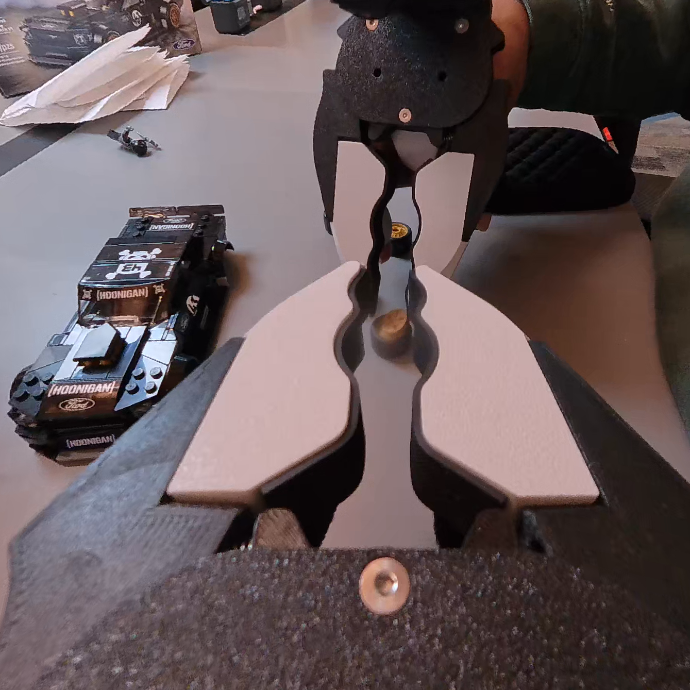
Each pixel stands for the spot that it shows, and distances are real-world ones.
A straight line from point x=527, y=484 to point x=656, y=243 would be 28.4 cm long.
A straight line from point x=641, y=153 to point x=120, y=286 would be 226.0 cm long.
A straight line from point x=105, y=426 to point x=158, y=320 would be 5.7 cm long.
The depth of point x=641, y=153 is 169.1 cm.
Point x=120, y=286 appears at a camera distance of 23.4 cm.
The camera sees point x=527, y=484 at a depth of 6.4 cm.
